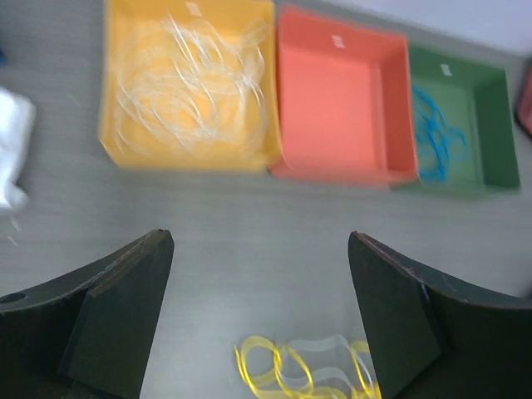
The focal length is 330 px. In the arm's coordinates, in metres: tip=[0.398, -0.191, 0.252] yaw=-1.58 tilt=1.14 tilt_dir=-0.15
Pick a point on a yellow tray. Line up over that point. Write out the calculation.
Yellow tray: at (187, 157)
Going straight down, the gripper lands at: (200, 265)
Error right in the image ≈ -0.024 m
Error up in the image ≈ 0.105 m
Image right, in the arm's axes = (cos(yaw), sin(yaw)) = (cos(-1.58), sin(-1.58)) = (-0.009, -1.000)
Image up, in the arm's axes = (-sin(yaw), cos(yaw)) = (1.000, -0.009)
Move = error right × image right + error up × image up = -0.024 × (-0.009, -1.000) + 0.105 × (1.000, -0.009) = (0.105, 0.023) m
New position = tip + move = (0.398, -0.191) + (0.105, 0.023) = (0.503, -0.168) m
Length of the move = √(0.105² + 0.023²) = 0.107 m
Lined up before moving (within 0.02 m)? 0.107 ≥ 0.02, so no
